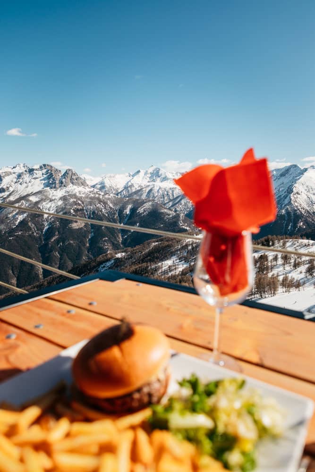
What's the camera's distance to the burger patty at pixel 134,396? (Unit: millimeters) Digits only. 518
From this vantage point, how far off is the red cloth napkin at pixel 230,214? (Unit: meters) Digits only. 0.57
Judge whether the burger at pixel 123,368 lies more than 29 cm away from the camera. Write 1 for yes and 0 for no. 1
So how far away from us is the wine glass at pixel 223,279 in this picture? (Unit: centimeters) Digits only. 61
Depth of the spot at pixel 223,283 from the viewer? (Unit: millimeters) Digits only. 612
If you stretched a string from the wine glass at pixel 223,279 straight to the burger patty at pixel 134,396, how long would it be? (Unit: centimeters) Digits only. 19
